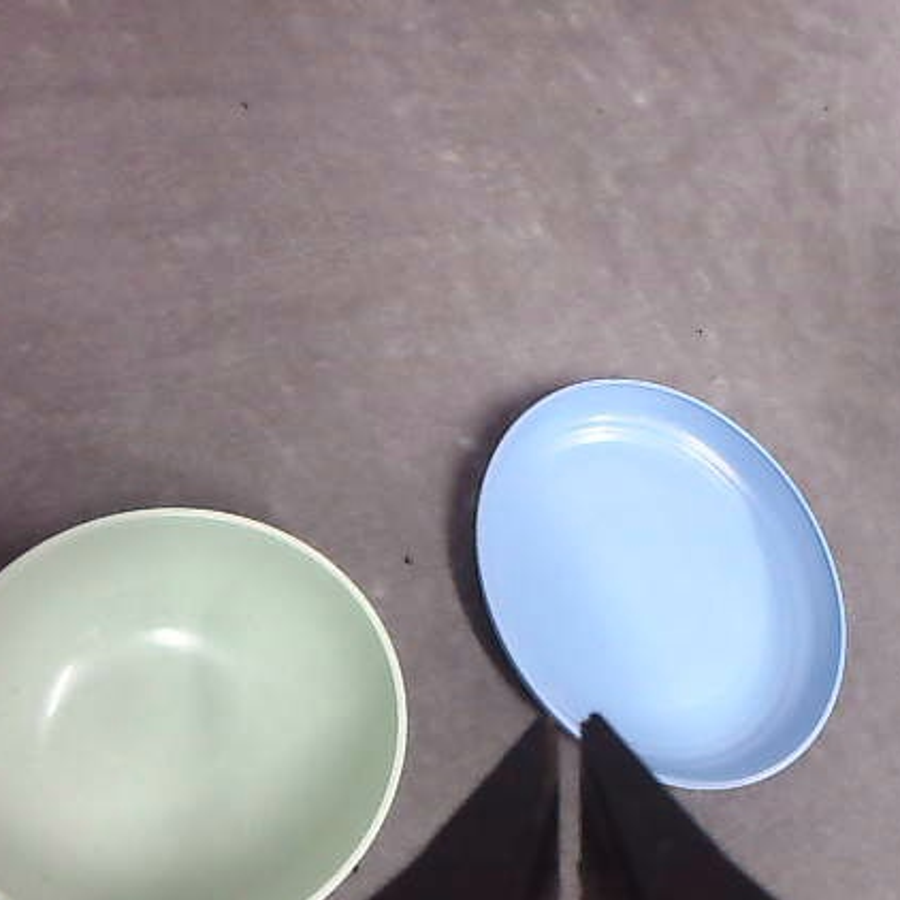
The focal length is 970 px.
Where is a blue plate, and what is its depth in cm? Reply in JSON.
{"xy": [655, 566], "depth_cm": 46.4}
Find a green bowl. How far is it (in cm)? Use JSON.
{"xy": [163, 726], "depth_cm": 34.6}
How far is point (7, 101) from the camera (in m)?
0.413
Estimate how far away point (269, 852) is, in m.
0.328
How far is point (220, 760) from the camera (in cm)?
34.8
